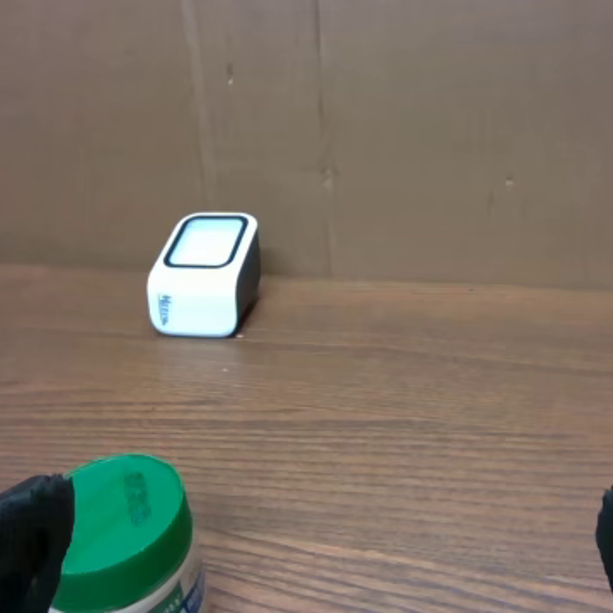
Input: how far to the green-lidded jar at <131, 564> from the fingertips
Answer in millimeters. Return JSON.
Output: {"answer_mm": 156}
